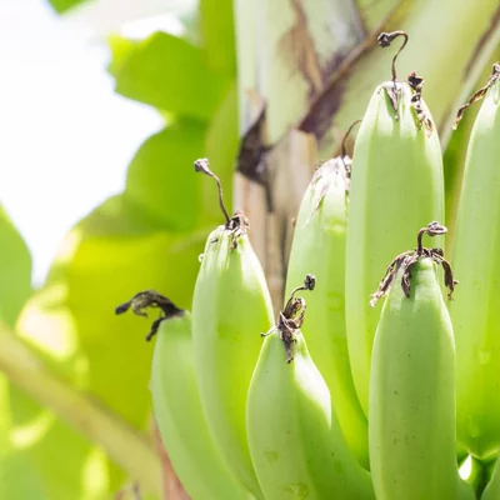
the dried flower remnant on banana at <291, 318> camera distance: 468 millimeters
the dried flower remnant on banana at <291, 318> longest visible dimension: 30 millimeters
